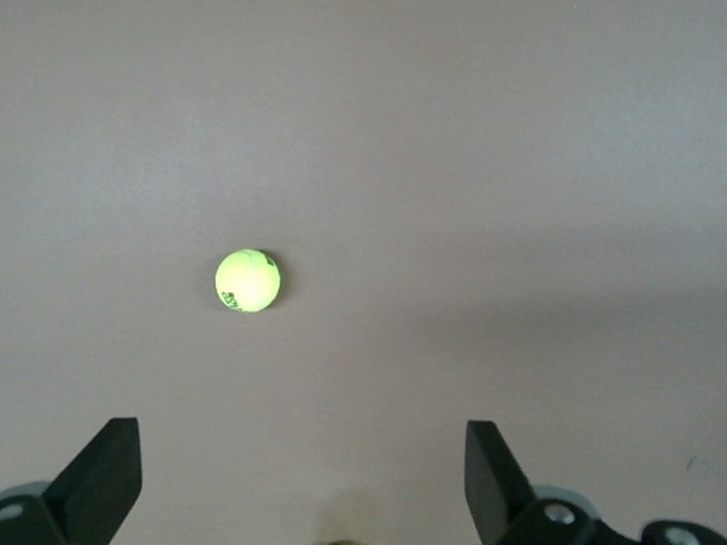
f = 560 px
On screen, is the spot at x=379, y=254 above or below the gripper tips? above
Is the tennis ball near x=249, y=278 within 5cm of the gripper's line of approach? nope
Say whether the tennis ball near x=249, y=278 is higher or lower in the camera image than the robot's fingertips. higher
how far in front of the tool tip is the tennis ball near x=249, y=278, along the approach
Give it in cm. 41.3cm
